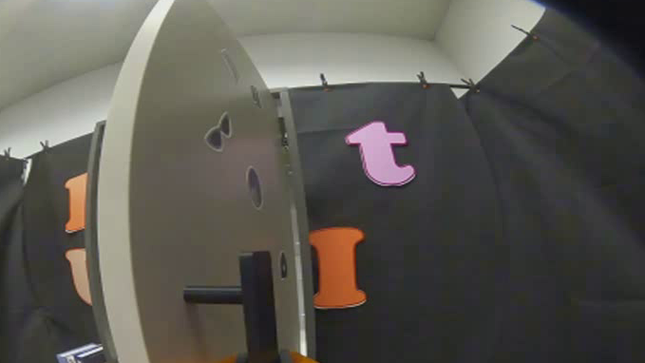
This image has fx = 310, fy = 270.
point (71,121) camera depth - 181.2 cm
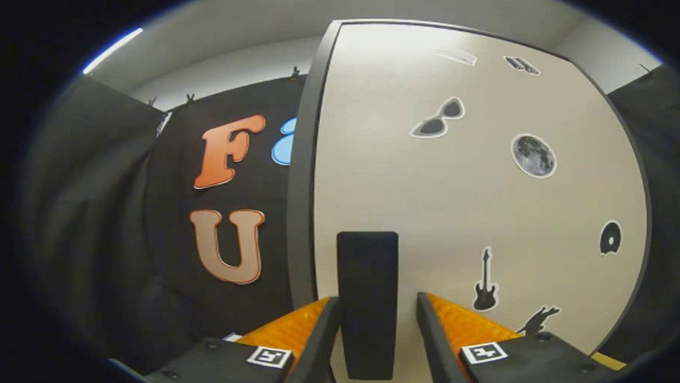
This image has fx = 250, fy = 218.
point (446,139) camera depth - 15.1 cm
